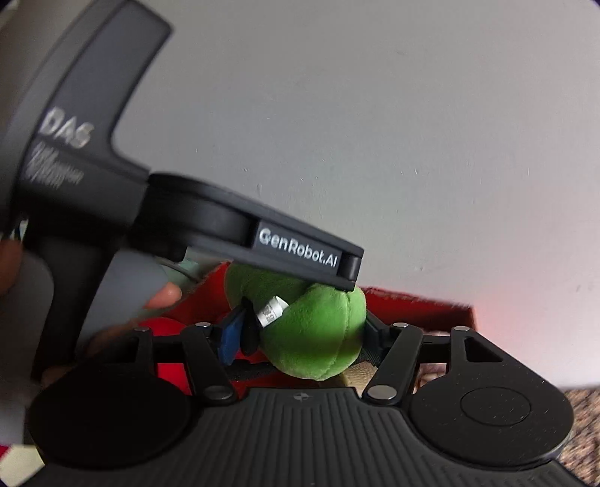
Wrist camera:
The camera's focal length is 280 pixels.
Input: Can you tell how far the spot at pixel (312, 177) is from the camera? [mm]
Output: 292 mm.
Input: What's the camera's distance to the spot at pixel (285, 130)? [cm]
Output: 29.1 cm.
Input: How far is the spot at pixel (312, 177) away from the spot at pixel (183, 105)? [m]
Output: 0.205 m.
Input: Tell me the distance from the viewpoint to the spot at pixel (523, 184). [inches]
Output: 8.9 in.
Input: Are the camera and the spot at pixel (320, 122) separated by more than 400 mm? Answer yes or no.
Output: No.
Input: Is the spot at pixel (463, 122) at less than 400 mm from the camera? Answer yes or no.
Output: Yes.
